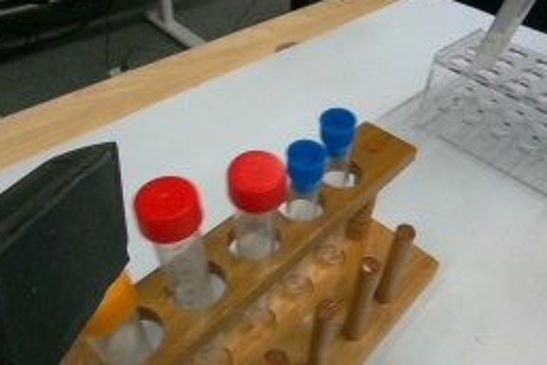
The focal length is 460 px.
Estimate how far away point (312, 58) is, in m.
0.496
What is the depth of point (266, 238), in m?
0.177
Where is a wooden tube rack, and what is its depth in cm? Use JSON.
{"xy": [384, 153], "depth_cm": 24.4}
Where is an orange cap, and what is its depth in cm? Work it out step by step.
Position in the image: (117, 302)
Endpoints: (99, 333), (130, 283)
Size in the image = √((130 − 99)² + (333 − 283)²) = 59 px
Real size ≈ 1.7 cm
Depth = focal length × real size / size in the image = 460 × 1.7 / 59 = 13.3 cm
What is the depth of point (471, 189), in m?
0.351
